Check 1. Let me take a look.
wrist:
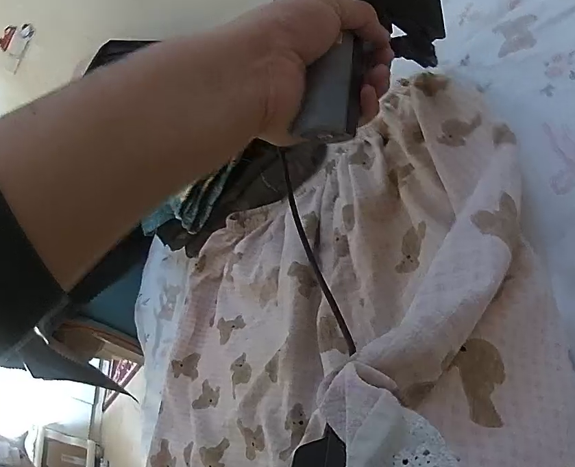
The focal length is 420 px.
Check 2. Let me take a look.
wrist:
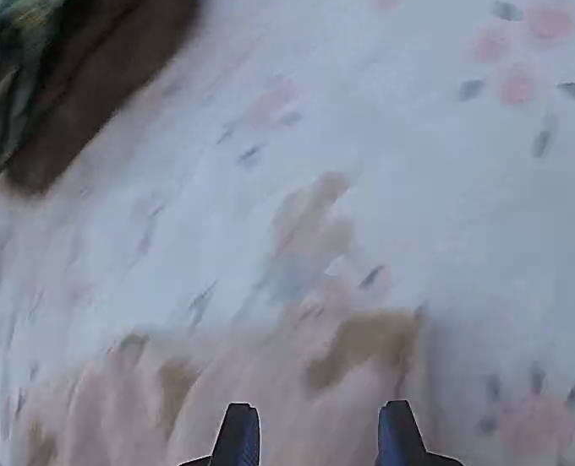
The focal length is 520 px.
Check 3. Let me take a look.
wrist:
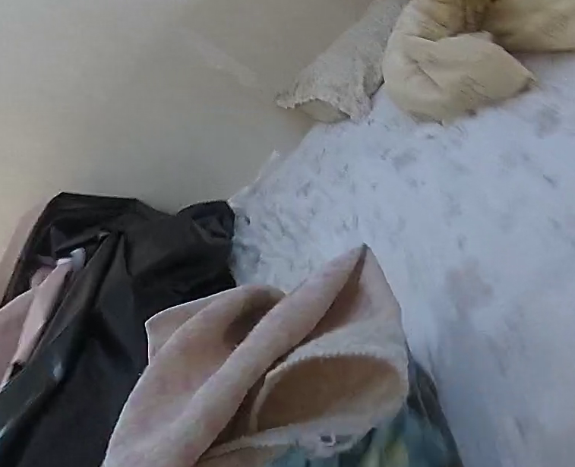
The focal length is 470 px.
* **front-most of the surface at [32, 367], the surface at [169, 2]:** the surface at [32, 367]
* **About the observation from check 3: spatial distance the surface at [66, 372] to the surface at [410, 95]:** 678 millimeters
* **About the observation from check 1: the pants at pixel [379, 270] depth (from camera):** 328 millimeters
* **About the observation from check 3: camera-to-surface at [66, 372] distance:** 613 millimeters
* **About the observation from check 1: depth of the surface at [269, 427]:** 322 millimeters
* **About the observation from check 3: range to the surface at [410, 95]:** 697 millimeters
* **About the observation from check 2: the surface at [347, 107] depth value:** 187 millimeters
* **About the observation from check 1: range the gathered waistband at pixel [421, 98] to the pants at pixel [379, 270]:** 171 millimeters
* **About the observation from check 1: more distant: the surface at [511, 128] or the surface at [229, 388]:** the surface at [229, 388]
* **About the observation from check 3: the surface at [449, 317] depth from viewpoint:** 407 millimeters
